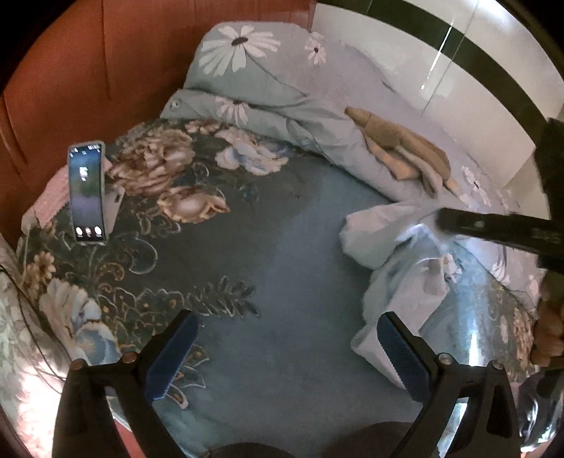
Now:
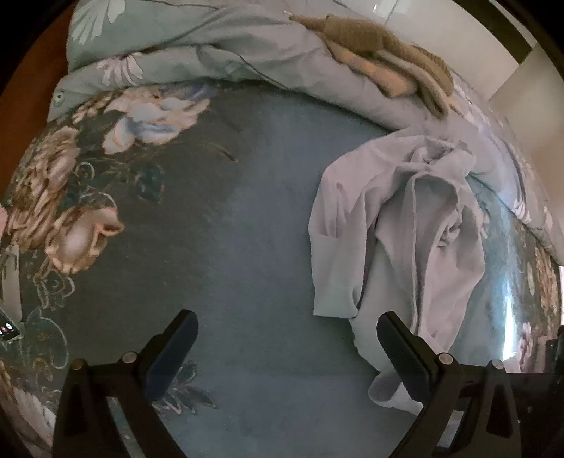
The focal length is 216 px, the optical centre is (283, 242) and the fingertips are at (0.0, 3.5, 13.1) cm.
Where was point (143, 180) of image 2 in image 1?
[245, 191]
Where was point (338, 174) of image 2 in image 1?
[354, 221]
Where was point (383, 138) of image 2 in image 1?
[387, 205]
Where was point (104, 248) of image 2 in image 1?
[212, 216]
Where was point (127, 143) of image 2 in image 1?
[234, 165]
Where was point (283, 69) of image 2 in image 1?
[334, 151]
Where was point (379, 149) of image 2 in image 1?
[382, 211]
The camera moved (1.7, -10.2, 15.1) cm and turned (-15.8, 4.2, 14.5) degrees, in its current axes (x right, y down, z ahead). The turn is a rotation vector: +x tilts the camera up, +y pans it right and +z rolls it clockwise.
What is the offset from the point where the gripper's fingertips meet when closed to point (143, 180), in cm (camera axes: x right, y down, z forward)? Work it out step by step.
Match in image 1: (245, 191)
Lens distortion: too large to triangulate
Depth: about 18.4 cm
Right of the camera: about -14.7 cm
Down from the camera: about -6.5 cm
From the fingertips = (right, down, depth) - fingertips = (-14.7, -6.5, 18.4) - (0.0, 3.5, 13.1) = (-14.7, -10.0, 5.3) cm
If I closed now, would that point be between the fingertips? no
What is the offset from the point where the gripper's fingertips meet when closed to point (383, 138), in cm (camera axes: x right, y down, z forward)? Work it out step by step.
Match in image 1: (387, 205)
Lens distortion: too large to triangulate
Depth: about 23.1 cm
Right of the camera: about 12.7 cm
Down from the camera: about -13.4 cm
From the fingertips = (right, down, depth) - fingertips = (12.7, -13.4, 23.1) - (0.0, 3.5, 13.1) = (12.7, -16.9, 10.0) cm
If I closed now, would that point be between the fingertips? no
